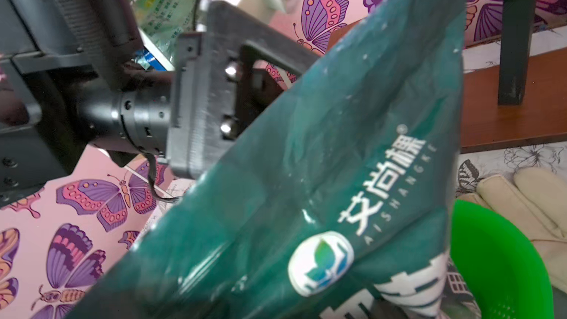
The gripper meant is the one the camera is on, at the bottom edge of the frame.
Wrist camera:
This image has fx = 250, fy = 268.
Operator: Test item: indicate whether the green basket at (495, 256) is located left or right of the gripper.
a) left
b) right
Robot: b
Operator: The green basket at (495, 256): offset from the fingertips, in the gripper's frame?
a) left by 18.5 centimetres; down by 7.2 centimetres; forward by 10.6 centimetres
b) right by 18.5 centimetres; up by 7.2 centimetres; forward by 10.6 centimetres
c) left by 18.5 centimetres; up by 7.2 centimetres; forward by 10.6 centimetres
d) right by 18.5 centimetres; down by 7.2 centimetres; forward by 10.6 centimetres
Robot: d
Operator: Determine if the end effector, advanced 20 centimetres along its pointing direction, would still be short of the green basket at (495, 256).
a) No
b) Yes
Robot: a
